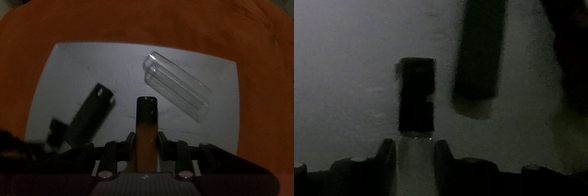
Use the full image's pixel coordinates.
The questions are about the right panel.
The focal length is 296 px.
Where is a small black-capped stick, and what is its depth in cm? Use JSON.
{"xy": [416, 96], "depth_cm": 18.0}
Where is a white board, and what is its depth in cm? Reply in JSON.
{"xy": [356, 10], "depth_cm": 19.4}
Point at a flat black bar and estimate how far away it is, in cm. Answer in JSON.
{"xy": [481, 37], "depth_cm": 19.0}
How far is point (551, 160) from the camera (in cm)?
20.1
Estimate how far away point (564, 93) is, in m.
0.212
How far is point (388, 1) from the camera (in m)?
0.200
